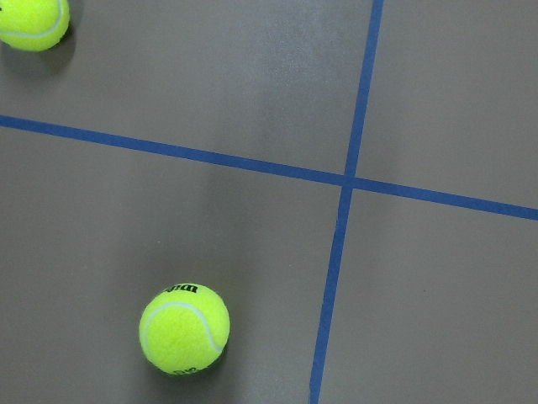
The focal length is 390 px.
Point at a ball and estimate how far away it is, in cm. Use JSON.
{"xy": [183, 328], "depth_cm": 28.1}
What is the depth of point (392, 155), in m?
0.354
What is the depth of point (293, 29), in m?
0.365
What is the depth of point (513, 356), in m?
0.340
